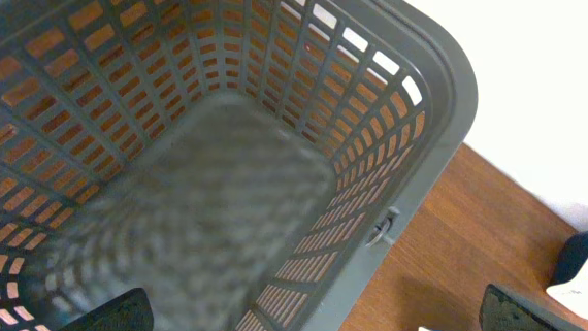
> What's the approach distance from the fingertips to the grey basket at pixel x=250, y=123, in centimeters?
40.6 cm.
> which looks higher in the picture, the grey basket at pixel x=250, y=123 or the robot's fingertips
The grey basket at pixel x=250, y=123.
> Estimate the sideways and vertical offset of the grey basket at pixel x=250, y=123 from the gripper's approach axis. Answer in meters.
Left: 0.100 m, down: 0.060 m.
